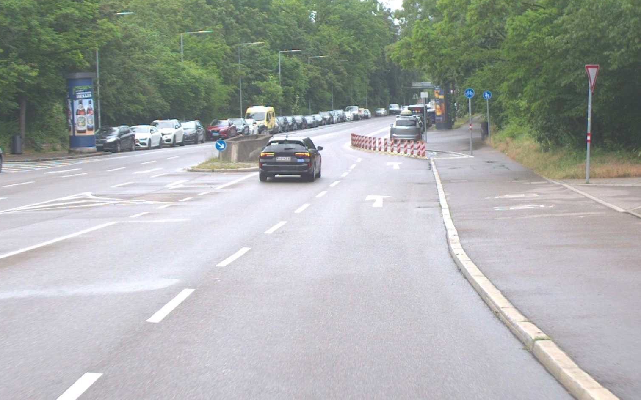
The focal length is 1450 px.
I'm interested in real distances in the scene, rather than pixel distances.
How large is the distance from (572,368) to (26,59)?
64.1 m

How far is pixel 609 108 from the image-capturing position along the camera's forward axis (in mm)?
45227

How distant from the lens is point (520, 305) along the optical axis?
14.1 meters

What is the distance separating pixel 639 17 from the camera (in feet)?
140

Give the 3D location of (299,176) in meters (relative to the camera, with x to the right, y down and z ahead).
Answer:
(-0.64, -0.74, 44.93)

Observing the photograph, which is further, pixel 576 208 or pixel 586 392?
pixel 576 208

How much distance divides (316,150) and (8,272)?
90.5ft

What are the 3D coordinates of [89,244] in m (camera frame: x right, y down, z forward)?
(-3.57, 0.69, 22.47)

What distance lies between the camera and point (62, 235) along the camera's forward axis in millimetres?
23922

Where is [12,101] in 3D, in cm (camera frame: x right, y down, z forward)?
(-1542, -491, 7239)

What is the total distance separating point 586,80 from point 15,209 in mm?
20498

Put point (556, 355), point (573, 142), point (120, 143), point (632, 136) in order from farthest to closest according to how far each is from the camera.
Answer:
point (120, 143) > point (573, 142) > point (632, 136) > point (556, 355)

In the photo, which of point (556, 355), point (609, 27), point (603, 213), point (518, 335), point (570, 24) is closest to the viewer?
point (556, 355)

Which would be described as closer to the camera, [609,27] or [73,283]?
[73,283]

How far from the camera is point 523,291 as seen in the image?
15181 mm

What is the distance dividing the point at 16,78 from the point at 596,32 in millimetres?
37255

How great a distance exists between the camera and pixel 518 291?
15.3 metres

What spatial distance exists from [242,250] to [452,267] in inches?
148

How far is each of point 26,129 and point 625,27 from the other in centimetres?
4012

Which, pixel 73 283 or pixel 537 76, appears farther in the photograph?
pixel 537 76

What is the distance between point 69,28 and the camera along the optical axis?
247ft

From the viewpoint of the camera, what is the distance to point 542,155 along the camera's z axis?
53178mm

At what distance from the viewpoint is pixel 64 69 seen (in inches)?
2953
